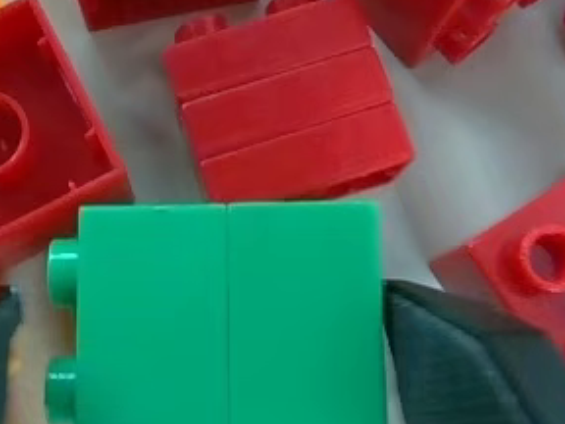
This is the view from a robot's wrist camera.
The z-distance from the camera to the green block at (222, 332) is 3.8 in.
The photo places the spot at pixel (340, 240) at a depth of 4.0 in.
Of the spot at pixel (391, 110) and the spot at pixel (193, 285), the more distant from the viewpoint is the spot at pixel (391, 110).
Seen from the camera, the spot at pixel (444, 118) lies at a depth of 5.3 in.
Looking through the camera, the spot at pixel (48, 189) is about 4.4 in away.
The camera sees the spot at pixel (197, 114) at a depth of 4.5 in.
Looking through the camera, the spot at pixel (128, 322) is about 3.8 in away.
The real-world distance between the green block at (222, 332) and the spot at pixel (340, 240) is approximately 0.7 in.
